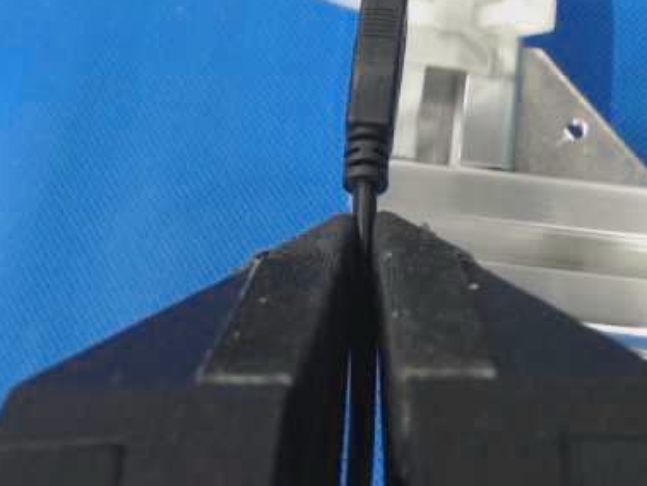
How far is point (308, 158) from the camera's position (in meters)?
0.247

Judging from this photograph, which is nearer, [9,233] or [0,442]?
[0,442]

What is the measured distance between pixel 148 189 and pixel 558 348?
16.0 cm

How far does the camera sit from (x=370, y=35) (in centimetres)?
14.7

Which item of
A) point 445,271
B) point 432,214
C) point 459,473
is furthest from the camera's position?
point 432,214

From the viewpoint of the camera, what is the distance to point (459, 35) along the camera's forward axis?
21.5 cm

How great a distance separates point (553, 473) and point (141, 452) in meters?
0.030

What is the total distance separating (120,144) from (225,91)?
0.086ft

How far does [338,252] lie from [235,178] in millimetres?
120

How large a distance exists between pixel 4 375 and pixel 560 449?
0.175 meters

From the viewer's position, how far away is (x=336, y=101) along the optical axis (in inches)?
9.86

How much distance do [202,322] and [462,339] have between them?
25 millimetres

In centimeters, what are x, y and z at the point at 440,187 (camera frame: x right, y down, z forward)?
(2.2, -1.1, 21.2)

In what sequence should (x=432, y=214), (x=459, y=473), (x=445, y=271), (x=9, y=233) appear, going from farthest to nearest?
(x=9, y=233) > (x=432, y=214) > (x=445, y=271) > (x=459, y=473)

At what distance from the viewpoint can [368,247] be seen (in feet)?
0.453

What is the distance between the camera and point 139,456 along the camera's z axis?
0.269ft

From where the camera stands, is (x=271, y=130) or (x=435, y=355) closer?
(x=435, y=355)

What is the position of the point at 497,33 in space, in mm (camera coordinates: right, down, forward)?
(34, -41, 216)

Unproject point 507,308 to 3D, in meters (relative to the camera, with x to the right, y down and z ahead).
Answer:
(0.018, 0.007, 0.110)

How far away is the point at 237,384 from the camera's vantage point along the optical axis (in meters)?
0.093

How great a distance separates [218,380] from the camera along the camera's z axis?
94mm

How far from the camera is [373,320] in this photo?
0.132 meters

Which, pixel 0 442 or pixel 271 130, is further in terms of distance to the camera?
pixel 271 130
